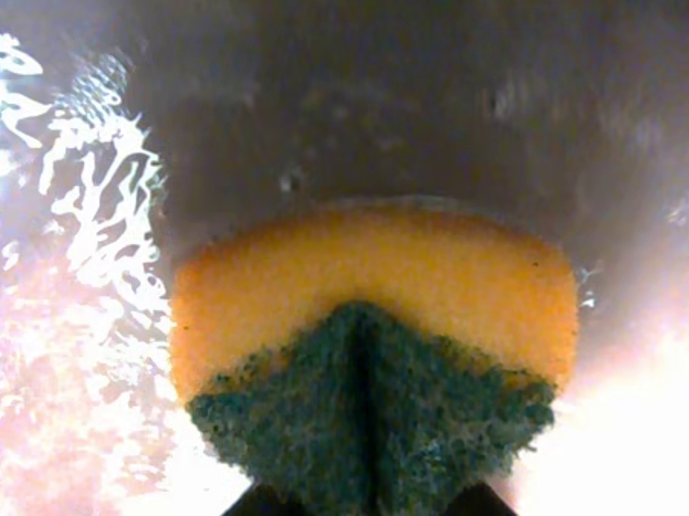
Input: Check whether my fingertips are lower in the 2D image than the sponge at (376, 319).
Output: yes
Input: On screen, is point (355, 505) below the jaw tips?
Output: yes
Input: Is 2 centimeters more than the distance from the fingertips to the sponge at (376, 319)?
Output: no
